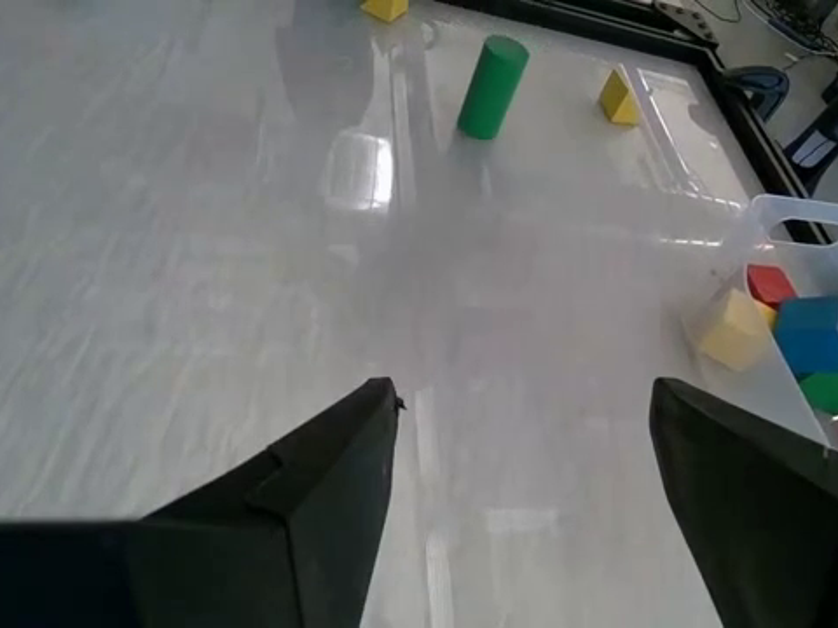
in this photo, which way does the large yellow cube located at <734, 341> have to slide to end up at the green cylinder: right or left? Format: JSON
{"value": "left"}
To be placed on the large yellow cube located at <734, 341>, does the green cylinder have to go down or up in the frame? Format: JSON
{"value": "down"}
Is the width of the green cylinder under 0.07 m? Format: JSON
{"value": true}
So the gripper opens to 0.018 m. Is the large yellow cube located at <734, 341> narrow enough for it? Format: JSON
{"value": false}
